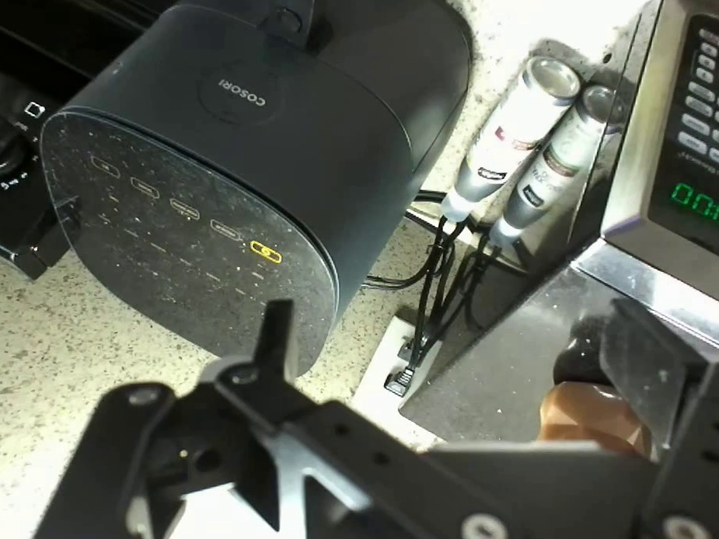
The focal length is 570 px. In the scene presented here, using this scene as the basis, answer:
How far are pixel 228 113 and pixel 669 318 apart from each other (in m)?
0.286

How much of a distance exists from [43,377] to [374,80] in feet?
1.338

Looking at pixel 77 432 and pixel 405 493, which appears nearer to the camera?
pixel 405 493

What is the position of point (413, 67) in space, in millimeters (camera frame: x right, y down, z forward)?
(43, -164, 461)

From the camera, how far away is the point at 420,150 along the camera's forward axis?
47.2 cm

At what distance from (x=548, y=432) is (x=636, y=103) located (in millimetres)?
199

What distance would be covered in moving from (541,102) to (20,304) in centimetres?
52.9

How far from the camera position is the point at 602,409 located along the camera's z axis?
13.34 inches

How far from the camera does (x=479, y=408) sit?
1.452ft

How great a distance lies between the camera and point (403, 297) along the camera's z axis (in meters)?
0.659

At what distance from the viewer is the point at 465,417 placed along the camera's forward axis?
467 mm

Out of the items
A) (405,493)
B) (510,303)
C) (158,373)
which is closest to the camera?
(405,493)

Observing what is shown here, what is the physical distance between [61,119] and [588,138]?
16.45 inches

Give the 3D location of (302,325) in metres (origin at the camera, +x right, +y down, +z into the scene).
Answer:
(-0.044, 0.043, 0.438)

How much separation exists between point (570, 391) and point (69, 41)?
1.904ft

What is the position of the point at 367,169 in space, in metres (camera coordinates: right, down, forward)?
(0.005, -0.072, 0.410)

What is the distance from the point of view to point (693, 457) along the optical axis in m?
0.087

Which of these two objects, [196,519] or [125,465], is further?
[196,519]

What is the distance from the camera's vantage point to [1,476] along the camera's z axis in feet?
1.590

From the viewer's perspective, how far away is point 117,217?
1.428 feet

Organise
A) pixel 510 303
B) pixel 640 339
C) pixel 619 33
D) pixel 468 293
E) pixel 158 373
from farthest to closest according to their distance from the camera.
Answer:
pixel 468 293
pixel 158 373
pixel 619 33
pixel 510 303
pixel 640 339

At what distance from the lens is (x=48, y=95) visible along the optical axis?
520 millimetres

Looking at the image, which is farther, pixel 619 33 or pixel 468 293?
pixel 468 293
